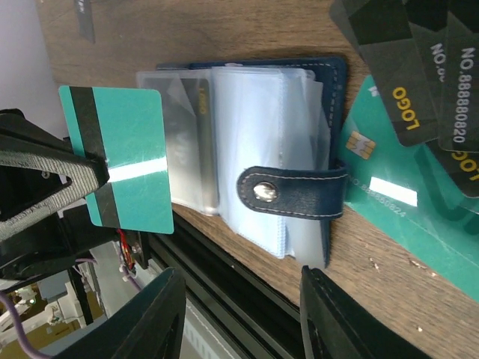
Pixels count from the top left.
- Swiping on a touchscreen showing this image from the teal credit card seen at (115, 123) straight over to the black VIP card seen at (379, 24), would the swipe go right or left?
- right
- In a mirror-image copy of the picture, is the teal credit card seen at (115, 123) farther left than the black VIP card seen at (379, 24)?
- no
